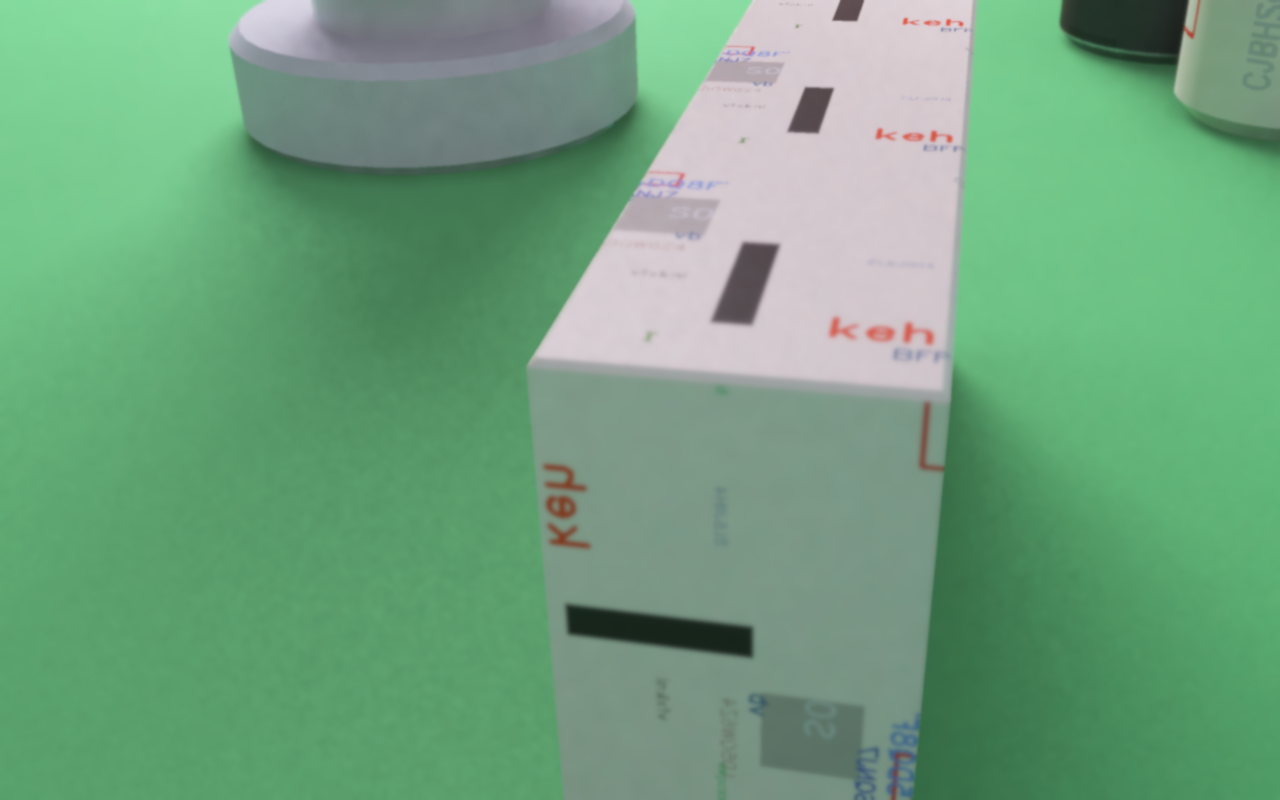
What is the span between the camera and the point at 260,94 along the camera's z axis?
423 millimetres

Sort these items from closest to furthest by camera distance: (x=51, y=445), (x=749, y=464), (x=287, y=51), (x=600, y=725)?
1. (x=749, y=464)
2. (x=600, y=725)
3. (x=51, y=445)
4. (x=287, y=51)

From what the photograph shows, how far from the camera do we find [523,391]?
0.299m

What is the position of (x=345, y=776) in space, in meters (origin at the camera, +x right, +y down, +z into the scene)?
(-0.044, 0.056, 0.202)

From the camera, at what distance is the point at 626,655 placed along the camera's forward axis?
0.478 ft

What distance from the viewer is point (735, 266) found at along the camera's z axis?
146 millimetres

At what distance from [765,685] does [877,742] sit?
0.013 meters

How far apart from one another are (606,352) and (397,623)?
11.7 cm

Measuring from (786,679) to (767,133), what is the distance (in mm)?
77

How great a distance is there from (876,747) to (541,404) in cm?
5.2

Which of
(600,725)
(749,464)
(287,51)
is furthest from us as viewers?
(287,51)

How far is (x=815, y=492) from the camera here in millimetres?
130

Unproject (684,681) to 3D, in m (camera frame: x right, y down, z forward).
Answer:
(0.005, 0.030, 0.146)

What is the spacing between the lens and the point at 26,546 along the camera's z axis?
255mm

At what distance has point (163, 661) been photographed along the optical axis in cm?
22.5

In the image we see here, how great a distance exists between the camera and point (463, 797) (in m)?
0.197

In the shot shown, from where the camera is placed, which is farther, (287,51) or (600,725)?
(287,51)

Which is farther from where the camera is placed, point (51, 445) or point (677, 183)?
point (51, 445)

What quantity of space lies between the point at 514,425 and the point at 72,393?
10.4 cm

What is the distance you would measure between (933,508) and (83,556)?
18.2cm

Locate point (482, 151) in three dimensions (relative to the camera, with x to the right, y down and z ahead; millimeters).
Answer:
(-48, -76, 413)

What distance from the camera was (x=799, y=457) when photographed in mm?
128
